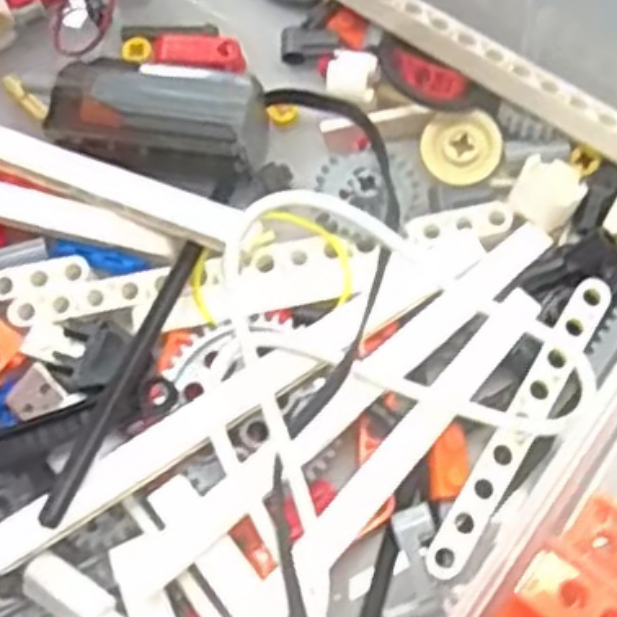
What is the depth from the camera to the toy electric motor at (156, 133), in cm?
23.7
